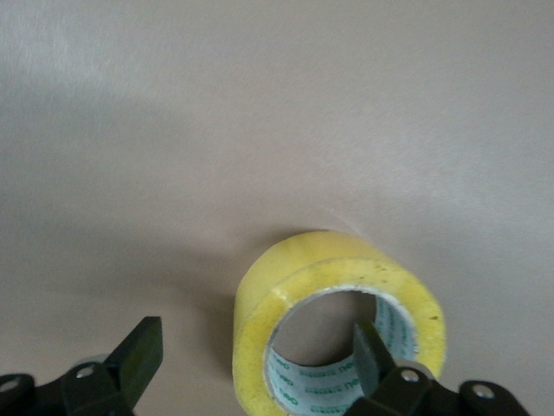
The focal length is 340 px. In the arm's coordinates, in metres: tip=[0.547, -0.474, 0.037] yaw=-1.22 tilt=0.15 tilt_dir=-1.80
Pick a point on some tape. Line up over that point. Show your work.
Tape: at (312, 264)
Spot straight below the gripper: (258, 338)
Gap right in the image ≈ 0.025 m
Gap up in the image ≈ 0.040 m
Image right, in the arm's axes = (cos(yaw), sin(yaw)) = (cos(-1.22), sin(-1.22)) = (0.344, -0.939)
Image up, in the arm's axes = (-sin(yaw), cos(yaw)) = (0.939, 0.344)
Move = gap right × image right + gap up × image up = 0.025 × (0.344, -0.939) + 0.040 × (0.939, 0.344) = (0.046, -0.010) m
Goal = tip + move = (0.547, -0.474) + (0.046, -0.010) = (0.593, -0.484) m
Distance to move = √(0.046² + (-0.010)²) = 0.047 m
Lined up before moving (within 0.02 m)? 0.047 ≥ 0.02, so no
